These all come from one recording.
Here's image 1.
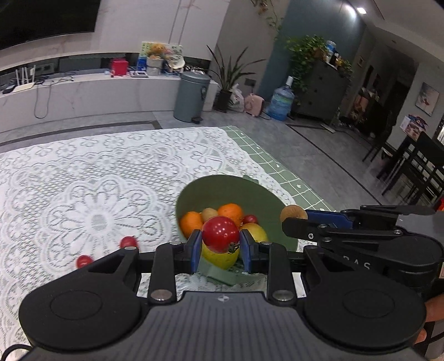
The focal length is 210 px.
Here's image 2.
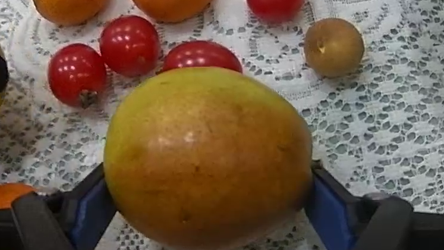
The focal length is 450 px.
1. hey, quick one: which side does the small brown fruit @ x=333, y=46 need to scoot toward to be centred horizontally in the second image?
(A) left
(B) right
A
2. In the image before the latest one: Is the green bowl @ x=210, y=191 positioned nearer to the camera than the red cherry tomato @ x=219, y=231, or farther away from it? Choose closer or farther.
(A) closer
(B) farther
B
